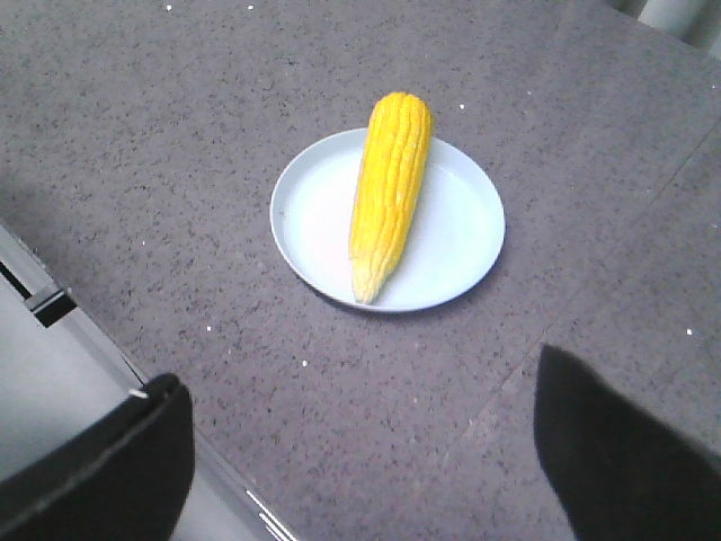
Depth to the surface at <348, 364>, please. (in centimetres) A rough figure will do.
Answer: Close to 38 cm.
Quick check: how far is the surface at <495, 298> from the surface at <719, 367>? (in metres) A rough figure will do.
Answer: Somewhere around 0.16 m.
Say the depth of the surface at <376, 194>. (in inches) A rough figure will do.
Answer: Its depth is about 16 in.
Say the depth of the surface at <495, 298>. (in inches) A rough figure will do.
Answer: Looks like 16 in.
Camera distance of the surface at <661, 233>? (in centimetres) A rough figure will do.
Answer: Roughly 46 cm.
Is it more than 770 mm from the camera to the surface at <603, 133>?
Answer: No.
